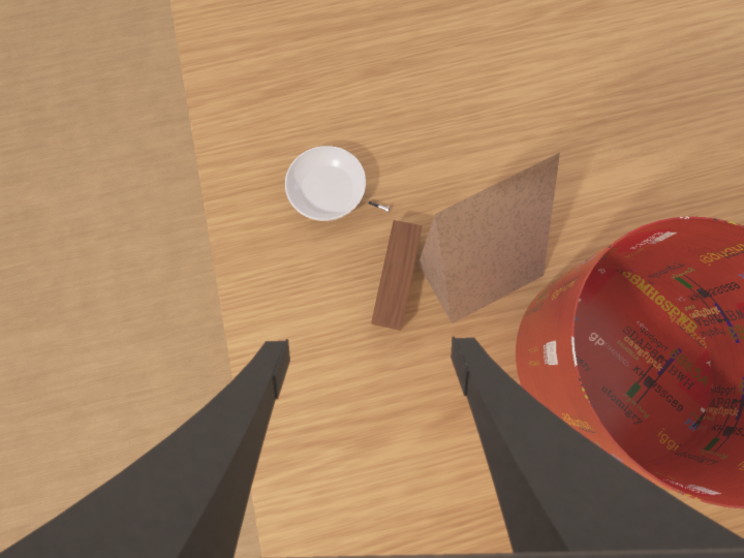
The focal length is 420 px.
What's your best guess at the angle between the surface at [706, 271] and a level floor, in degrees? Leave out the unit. 89
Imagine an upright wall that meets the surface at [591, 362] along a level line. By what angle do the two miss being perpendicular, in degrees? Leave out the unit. 0
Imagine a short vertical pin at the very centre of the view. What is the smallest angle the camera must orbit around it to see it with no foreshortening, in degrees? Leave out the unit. 76
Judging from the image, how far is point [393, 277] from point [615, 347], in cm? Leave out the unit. 22
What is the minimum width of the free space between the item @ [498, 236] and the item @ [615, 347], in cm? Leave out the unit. 1
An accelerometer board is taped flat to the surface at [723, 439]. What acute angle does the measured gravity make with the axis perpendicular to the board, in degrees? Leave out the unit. 89
